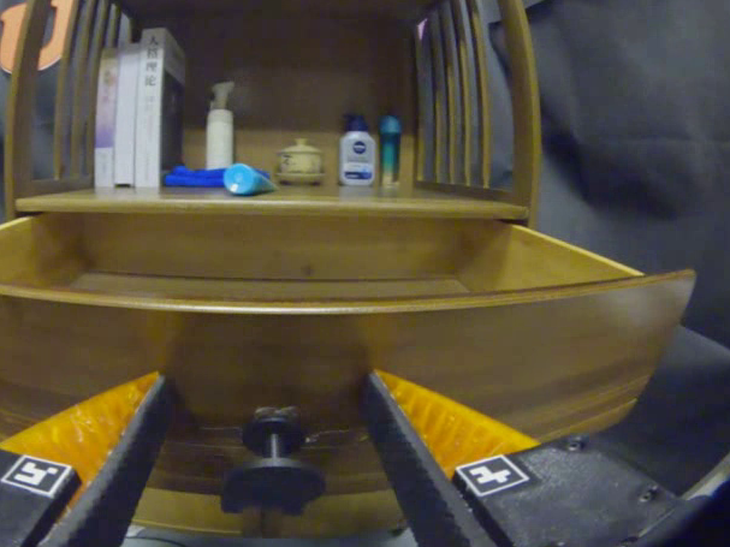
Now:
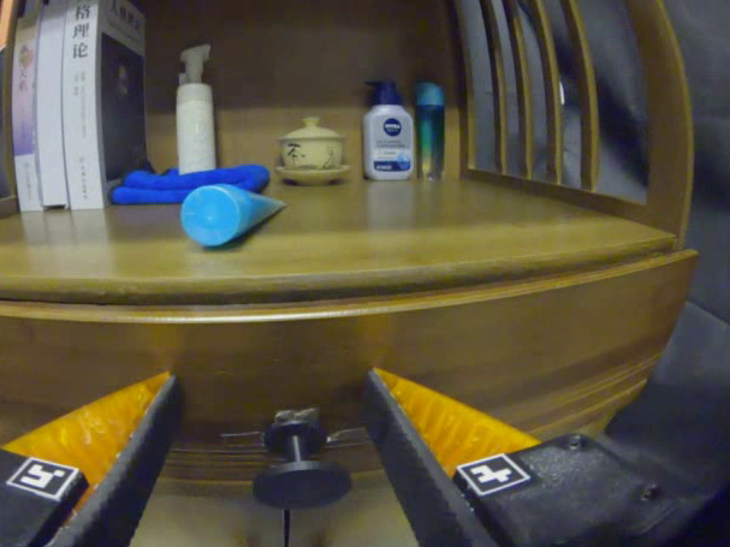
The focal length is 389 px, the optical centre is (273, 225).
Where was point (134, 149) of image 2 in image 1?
[175, 152]
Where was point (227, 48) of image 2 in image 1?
[245, 82]
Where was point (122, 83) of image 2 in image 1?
[172, 105]
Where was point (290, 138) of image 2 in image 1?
[285, 152]
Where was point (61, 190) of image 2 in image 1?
[130, 174]
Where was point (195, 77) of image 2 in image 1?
[221, 105]
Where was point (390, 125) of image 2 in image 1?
[358, 146]
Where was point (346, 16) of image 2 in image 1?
[333, 64]
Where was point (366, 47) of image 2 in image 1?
[345, 87]
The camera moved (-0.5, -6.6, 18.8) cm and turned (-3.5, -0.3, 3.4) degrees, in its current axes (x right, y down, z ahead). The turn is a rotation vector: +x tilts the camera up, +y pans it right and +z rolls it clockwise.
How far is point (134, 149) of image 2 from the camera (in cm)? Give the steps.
Same point in image 1: (175, 152)
Lens distortion: too large to triangulate
Depth ~ 43.5 cm
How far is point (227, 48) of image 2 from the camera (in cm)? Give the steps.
Same point in image 1: (245, 82)
Lens distortion: too large to triangulate
Depth ~ 44.6 cm
